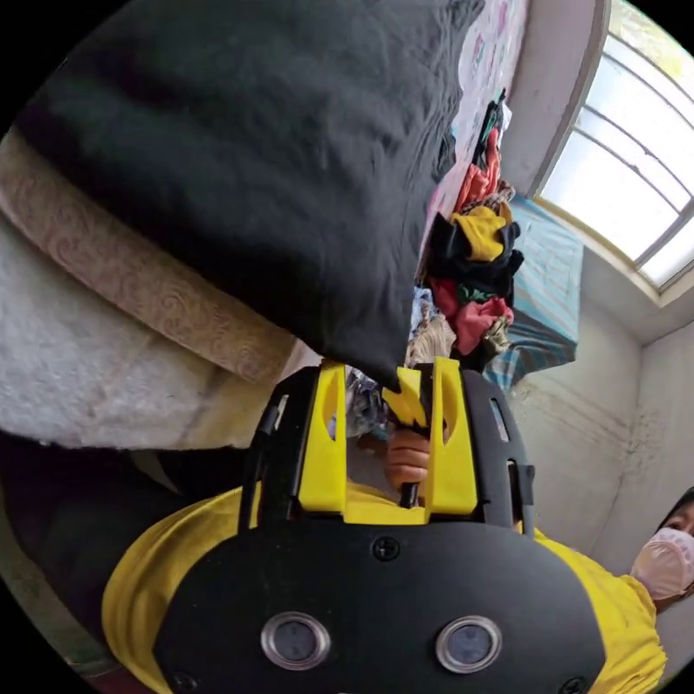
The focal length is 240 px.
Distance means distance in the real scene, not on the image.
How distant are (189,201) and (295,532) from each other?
96 mm

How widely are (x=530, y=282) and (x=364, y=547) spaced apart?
1.719m

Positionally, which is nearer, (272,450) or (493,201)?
(272,450)

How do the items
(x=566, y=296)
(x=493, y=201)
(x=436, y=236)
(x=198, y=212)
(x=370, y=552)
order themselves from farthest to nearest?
(x=566, y=296), (x=493, y=201), (x=436, y=236), (x=198, y=212), (x=370, y=552)

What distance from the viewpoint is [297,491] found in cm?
6.3

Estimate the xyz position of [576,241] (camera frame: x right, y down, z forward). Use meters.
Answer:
(1.768, -0.891, 1.282)

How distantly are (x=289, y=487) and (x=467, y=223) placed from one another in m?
0.833

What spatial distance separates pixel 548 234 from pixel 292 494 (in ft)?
7.116

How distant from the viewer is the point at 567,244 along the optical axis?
128.9 cm

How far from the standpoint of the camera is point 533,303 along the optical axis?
3.939ft

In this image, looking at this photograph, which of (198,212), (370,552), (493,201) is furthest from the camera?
(493,201)

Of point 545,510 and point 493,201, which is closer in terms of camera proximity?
point 493,201

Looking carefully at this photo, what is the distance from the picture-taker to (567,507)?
1.217 metres

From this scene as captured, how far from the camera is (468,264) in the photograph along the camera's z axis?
650 millimetres

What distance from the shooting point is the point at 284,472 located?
6.8 centimetres

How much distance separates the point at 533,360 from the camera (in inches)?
49.78

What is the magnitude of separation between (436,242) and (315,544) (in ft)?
2.254

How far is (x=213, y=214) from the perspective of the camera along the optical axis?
0.220 feet

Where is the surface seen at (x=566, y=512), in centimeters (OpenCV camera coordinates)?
(183.5, 139.6, 120.2)

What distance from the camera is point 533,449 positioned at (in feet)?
4.746

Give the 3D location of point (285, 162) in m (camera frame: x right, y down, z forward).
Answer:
(-0.027, -0.077, 0.085)

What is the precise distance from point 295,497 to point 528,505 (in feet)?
0.235

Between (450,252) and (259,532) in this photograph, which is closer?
(259,532)
